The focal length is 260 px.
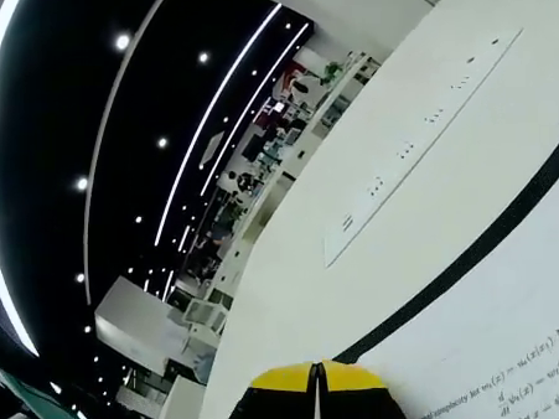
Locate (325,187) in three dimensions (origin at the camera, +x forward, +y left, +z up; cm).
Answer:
(39.5, -6.9, 3.4)

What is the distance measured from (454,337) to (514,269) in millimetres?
31

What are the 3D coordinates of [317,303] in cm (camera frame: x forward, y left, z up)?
(19.6, -3.0, -7.4)

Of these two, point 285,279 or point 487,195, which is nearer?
point 487,195

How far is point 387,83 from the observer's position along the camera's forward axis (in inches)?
16.60

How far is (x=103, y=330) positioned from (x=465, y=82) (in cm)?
511.0

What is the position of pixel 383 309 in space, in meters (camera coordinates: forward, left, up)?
(0.118, -0.052, -0.050)

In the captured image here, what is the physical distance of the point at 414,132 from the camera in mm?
202

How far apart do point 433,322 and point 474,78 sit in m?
0.191

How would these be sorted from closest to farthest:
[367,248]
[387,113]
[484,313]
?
[484,313] < [367,248] < [387,113]

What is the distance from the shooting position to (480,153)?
0.108 m

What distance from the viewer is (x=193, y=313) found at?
2.918 meters

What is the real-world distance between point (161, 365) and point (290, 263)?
14.279ft

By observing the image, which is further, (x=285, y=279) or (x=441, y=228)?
(x=285, y=279)

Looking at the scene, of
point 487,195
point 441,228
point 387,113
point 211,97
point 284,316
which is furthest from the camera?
point 211,97

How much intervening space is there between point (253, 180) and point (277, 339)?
204.96 inches

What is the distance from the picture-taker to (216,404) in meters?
0.303

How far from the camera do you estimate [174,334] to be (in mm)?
3646

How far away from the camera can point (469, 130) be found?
12.6 centimetres

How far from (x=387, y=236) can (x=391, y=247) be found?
1.3cm

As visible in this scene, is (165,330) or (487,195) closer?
(487,195)

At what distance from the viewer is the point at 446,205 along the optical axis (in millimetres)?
117

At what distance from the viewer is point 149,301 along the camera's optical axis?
13.217 ft
